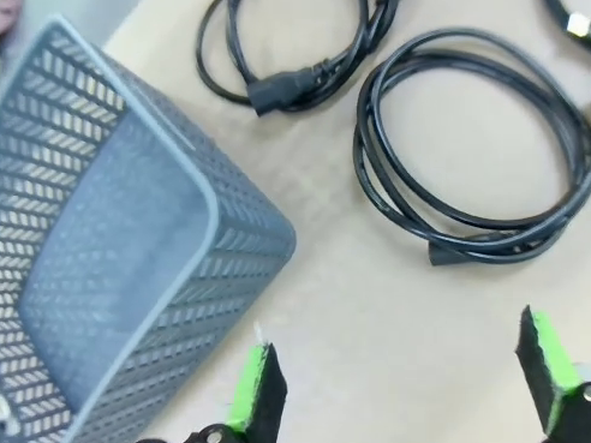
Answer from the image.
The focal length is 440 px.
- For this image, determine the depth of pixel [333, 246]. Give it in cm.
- 29.5 cm.
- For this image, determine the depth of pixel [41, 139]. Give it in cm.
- 31.7 cm.
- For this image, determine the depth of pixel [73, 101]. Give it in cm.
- 31.7 cm.
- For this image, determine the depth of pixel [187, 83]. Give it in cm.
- 35.2 cm.
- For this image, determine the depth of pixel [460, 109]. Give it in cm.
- 27.2 cm.
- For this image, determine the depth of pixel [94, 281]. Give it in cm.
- 36.4 cm.
